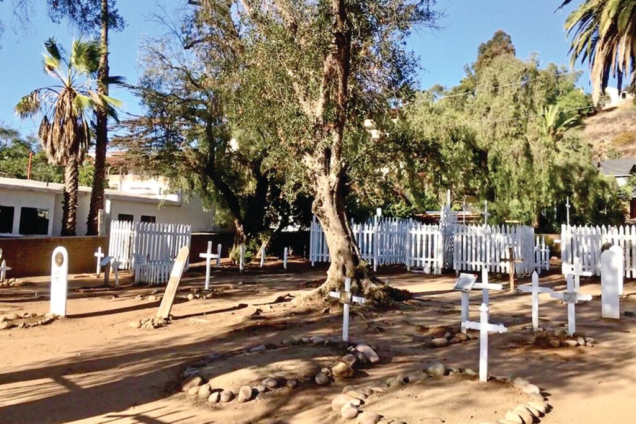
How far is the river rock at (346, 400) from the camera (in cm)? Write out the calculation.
Endpoints: (331, 407), (360, 400)
Actual size ≈ 29.8 cm
Size in pixels = sqrt((360 - 331)^2 + (407 - 400)^2) = 30 px
Focal length ≈ 510 px
Depth = focal length * actual size / size in pixels = 510 * 29.8 / 30 = 506.6 cm
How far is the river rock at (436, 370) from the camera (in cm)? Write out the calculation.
Endpoints: (426, 369), (446, 369)
Actual size ≈ 23.8 cm
Size in pixels = 446 - 426 = 20 px
Depth = focal length * actual size / size in pixels = 510 * 23.8 / 20 = 606.9 cm
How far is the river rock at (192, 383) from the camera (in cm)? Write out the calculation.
Endpoints: (181, 388), (202, 378)
Actual size ≈ 26.6 cm
Size in pixels = sqrt((202 - 181)^2 + (388 - 378)^2) = 23 px
Depth = focal length * actual size / size in pixels = 510 * 26.6 / 23 = 589.8 cm
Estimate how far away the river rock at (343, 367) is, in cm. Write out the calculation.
Endpoints: (330, 369), (354, 369)
Actual size ≈ 27.5 cm
Size in pixels = 354 - 330 = 24 px
Depth = focal length * actual size / size in pixels = 510 * 27.5 / 24 = 584.4 cm
